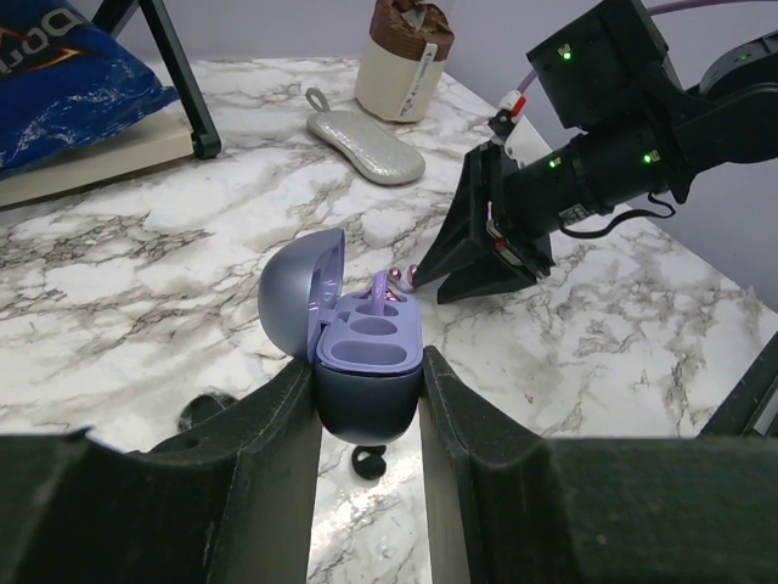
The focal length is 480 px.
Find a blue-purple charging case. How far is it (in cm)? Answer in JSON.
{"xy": [366, 355], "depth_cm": 12.4}
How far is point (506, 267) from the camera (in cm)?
38.3
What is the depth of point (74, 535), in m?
0.038
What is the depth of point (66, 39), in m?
0.377
